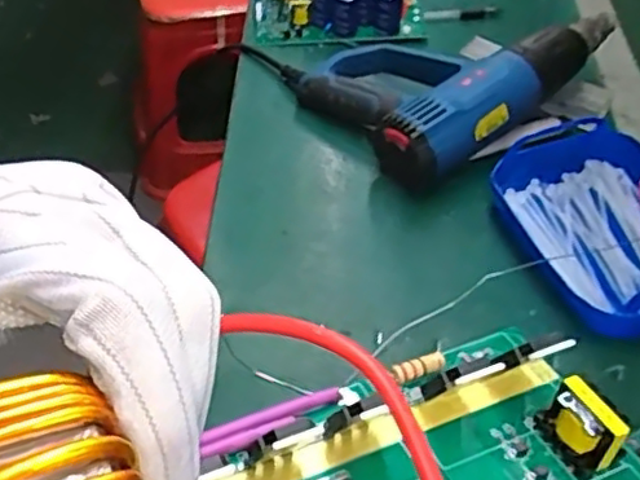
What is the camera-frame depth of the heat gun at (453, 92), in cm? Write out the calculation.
Opposite edges: (283, 75), (613, 31)
True size across the line of sight ≈ 34.1 cm
Apparent size = √((613 − 283)² + (75 − 31)²) = 333 px
Focal length ≈ 760 px
Depth = focal length × true size ÷ apparent size = 760 × 34.1 ÷ 333 = 77.8 cm
